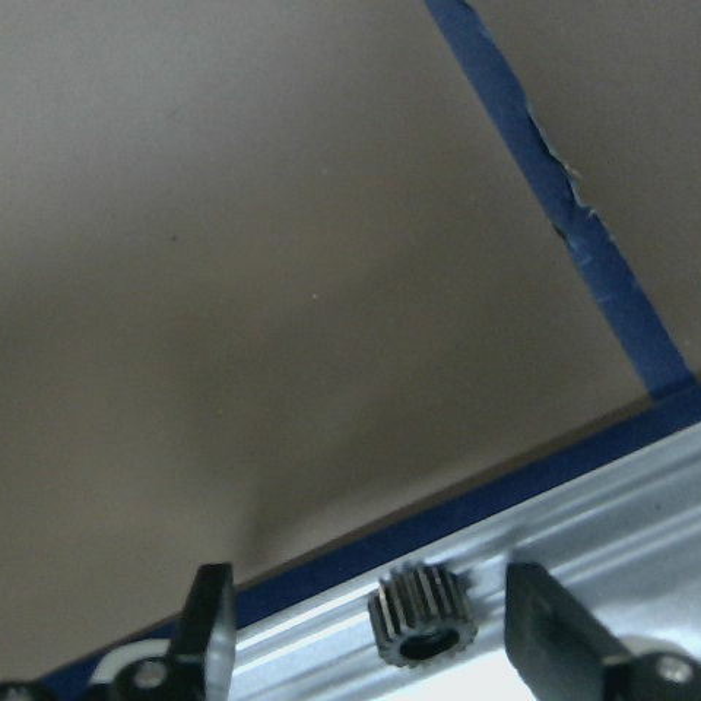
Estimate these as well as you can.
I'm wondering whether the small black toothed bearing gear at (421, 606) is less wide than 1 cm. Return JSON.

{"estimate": false}

